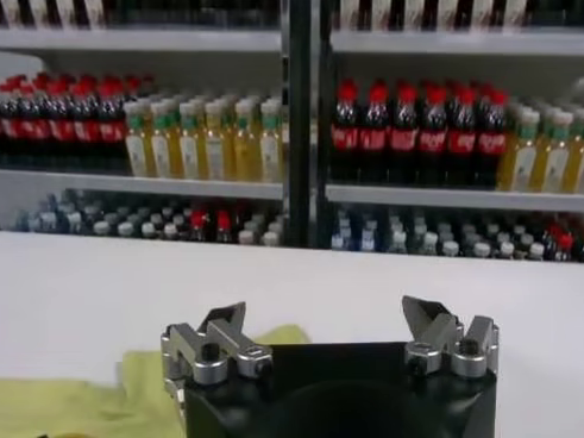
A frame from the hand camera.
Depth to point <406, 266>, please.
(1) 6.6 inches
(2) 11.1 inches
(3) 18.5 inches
3

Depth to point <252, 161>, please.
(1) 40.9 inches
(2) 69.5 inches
1

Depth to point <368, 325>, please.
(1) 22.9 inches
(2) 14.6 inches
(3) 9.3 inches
2

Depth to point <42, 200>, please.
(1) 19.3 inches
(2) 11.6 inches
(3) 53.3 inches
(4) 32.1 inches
3

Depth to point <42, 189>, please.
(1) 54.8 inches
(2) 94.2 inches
1

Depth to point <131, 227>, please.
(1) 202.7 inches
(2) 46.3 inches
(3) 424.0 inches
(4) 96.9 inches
2

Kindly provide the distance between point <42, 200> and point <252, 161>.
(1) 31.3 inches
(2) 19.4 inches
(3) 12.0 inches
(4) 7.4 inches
1

